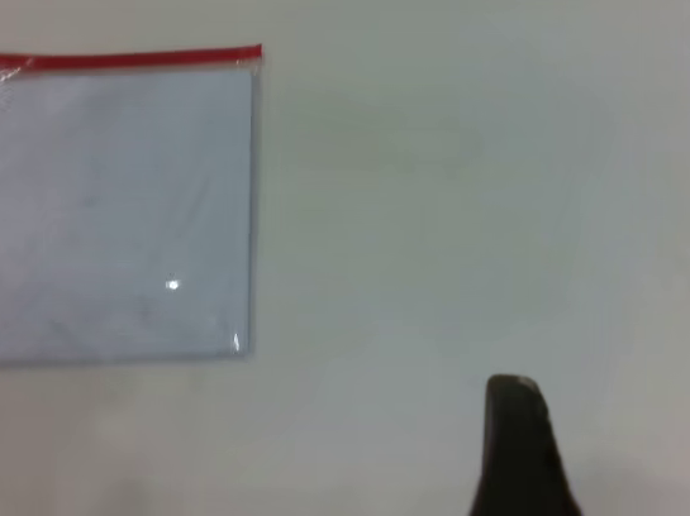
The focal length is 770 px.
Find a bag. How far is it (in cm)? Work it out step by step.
Pixel: (114, 213)
Edges: (117, 55), (117, 362)
Size in the image = 362 - 55 = 307 px
Actual size ~ 23.9 cm
Depth = focal length * actual size / size in the image = 770 * 23.9 / 307 = 59.9 cm
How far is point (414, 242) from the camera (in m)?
0.542
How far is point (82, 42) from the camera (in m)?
0.611
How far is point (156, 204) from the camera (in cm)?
56.3
